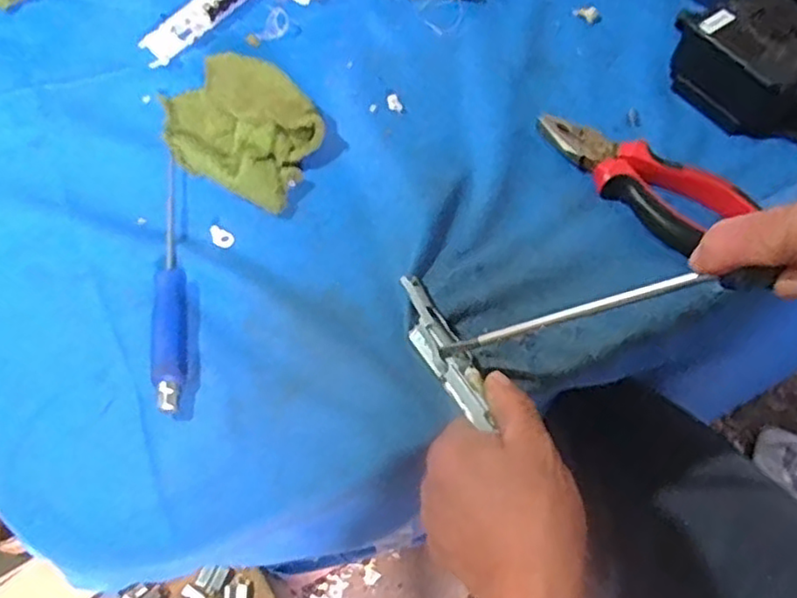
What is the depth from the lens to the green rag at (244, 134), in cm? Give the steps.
Edges: (164, 99), (303, 177)
True span across the view: about 10.9 cm
Span in the image = sqrt((303 - 164)^2 + (177 - 99)^2) = 159 px
Focal length: about 670 px
Distance = focal length * true span / span in the image = 670 * 10.9 / 159 = 45.9 cm
